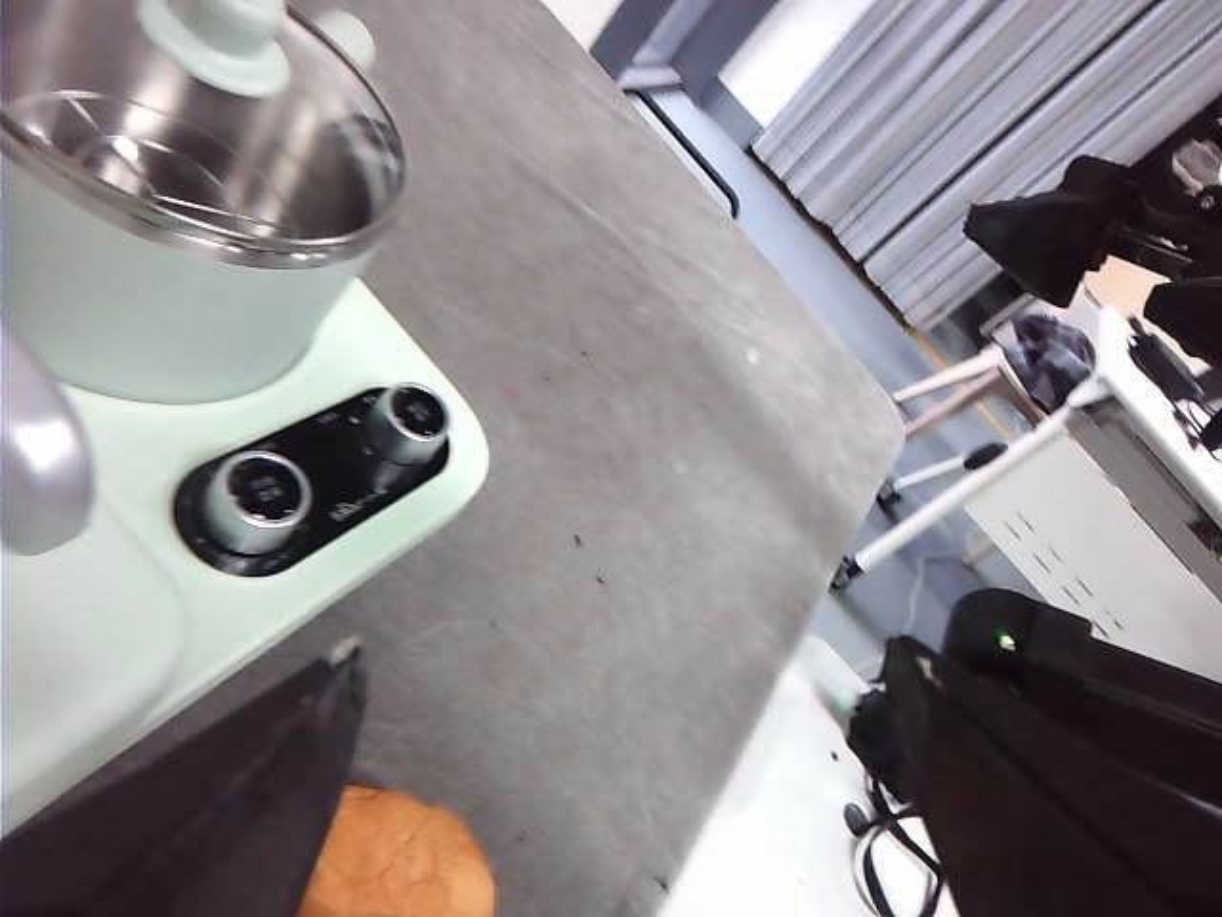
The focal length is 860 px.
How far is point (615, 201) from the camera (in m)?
0.770
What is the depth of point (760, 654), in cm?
55.5
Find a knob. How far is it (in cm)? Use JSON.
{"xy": [256, 497], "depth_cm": 31.2}
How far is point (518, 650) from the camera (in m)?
0.438
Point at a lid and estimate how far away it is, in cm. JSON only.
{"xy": [210, 125], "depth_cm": 35.9}
